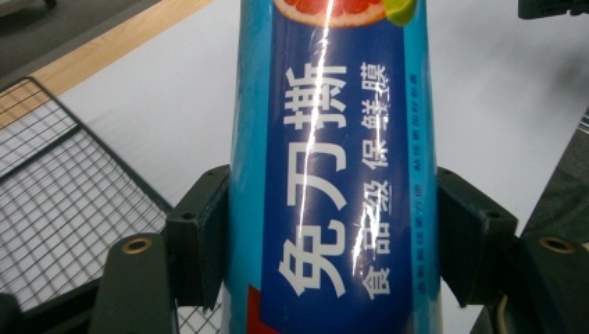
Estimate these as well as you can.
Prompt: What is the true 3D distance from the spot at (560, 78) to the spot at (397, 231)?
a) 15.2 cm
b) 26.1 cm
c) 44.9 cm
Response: c

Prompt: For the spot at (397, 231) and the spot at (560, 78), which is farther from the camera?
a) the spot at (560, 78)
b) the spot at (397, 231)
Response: a

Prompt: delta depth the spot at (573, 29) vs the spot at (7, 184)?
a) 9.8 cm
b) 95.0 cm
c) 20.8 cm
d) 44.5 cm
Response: a

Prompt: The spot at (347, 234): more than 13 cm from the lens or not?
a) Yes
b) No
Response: b

